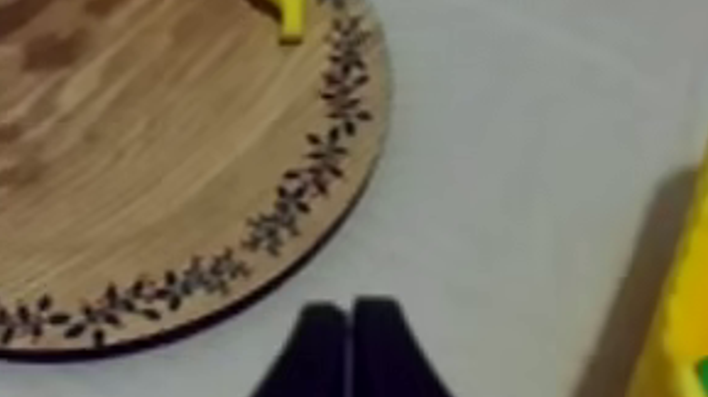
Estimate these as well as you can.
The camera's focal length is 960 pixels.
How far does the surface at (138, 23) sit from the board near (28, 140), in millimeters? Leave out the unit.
88

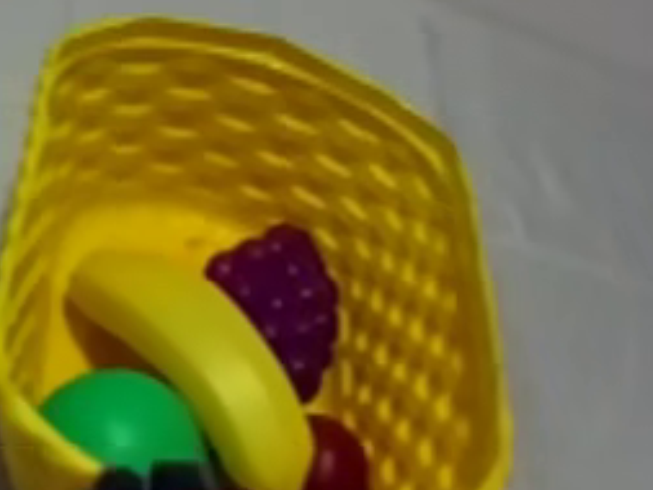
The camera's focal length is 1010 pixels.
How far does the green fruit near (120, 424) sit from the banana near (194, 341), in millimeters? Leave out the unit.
43

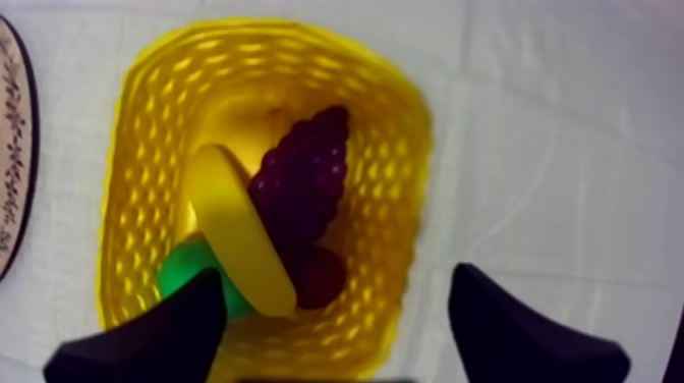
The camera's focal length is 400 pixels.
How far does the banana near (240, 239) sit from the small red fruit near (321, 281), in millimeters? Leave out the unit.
67

